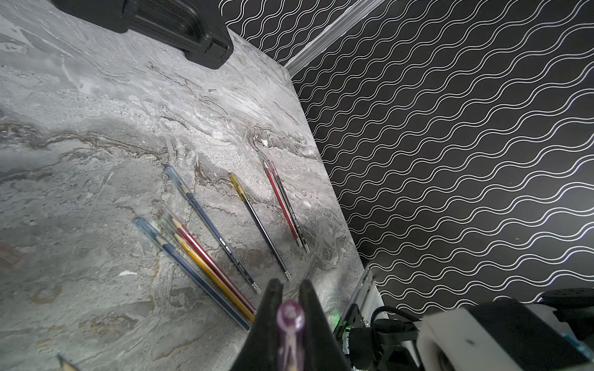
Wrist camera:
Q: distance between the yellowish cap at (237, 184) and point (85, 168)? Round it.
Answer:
18 cm
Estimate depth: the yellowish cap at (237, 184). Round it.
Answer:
35 cm
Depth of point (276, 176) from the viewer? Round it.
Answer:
45 cm
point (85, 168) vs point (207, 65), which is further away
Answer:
point (207, 65)
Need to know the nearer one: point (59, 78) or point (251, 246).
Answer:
point (59, 78)
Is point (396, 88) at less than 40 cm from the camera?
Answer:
nope
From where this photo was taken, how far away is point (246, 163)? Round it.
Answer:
39 cm
